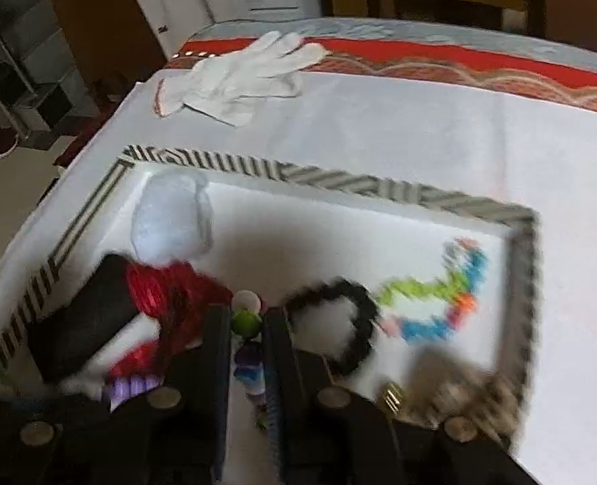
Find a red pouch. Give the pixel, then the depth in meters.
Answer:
[177,290], 0.261 meters

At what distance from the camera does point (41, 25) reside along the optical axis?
1.91m

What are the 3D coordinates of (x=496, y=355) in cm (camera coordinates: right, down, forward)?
(12.2, 7.0, 22.4)

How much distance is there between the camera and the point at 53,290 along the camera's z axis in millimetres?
284

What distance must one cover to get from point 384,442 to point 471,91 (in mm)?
372

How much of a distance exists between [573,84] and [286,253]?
1.152ft

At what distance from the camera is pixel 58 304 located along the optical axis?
289mm

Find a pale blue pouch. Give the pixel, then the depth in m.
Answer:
[170, 223], 0.267 m

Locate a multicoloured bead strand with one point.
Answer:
(441, 291)

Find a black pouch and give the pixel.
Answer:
(86, 324)

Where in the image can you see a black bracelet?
[344,324]

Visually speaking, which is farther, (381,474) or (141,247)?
(141,247)

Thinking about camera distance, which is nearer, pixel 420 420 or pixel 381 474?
pixel 381 474

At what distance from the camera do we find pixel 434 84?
0.37m

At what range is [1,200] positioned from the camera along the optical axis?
1.61 metres

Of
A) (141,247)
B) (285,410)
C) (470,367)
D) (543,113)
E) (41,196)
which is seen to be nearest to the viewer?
(285,410)

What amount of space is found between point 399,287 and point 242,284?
106 mm

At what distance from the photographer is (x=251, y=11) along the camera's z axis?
97.6cm

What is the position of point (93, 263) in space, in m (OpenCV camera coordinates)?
(-0.170, 0.020, 0.312)

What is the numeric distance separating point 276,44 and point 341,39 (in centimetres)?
7.8

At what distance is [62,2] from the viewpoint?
2.643 feet

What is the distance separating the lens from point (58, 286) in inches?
11.31
